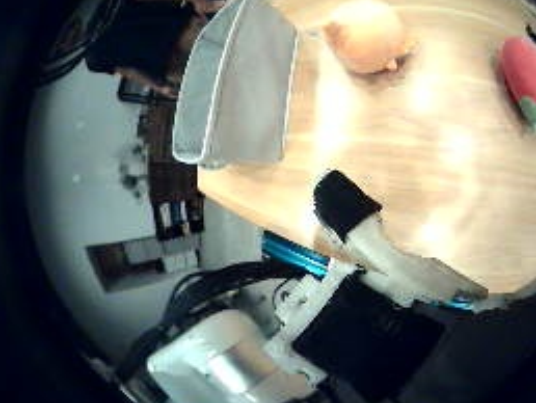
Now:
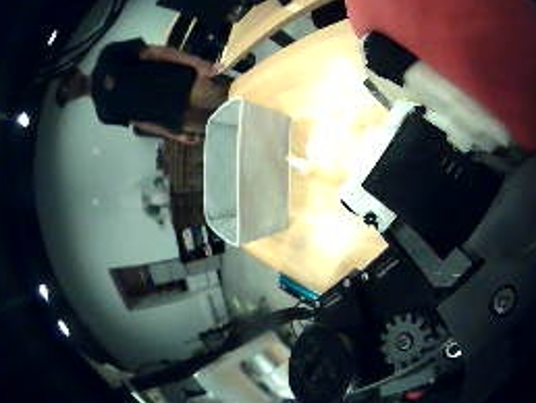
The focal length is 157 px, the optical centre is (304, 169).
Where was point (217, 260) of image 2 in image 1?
[195, 239]
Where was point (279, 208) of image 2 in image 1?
[273, 120]
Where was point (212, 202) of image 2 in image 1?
[185, 129]
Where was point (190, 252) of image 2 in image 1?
[167, 229]
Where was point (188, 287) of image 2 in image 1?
[164, 268]
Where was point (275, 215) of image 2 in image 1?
[266, 129]
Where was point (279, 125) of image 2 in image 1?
[284, 29]
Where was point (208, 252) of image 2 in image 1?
[186, 229]
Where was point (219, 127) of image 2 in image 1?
[209, 46]
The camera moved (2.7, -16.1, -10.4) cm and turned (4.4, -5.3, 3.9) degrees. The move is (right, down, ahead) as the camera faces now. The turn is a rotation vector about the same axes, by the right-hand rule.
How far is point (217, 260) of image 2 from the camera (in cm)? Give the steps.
Same point in image 1: (195, 239)
Lens distortion: too large to triangulate
Depth ~ 244.8 cm
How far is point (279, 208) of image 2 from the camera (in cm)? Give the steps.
Same point in image 1: (273, 120)
Lens distortion: small
Corrected for the turn = (273, 120) rotated by (-4.4, 5.3, -3.9) degrees = (286, 135)
Parallax in y = 135 - 208 = -73 px
Pixels from centre = 135 - 169 = -34 px
Depth = (focal length * move down - pixels from centre * move ahead) / parallax = (157 * (-16.1) - (-34) * (-10.4)) / (-73) = (-2527.7 - 353.6) / (-73) = -2881.3 / (-73) = 39.5 cm
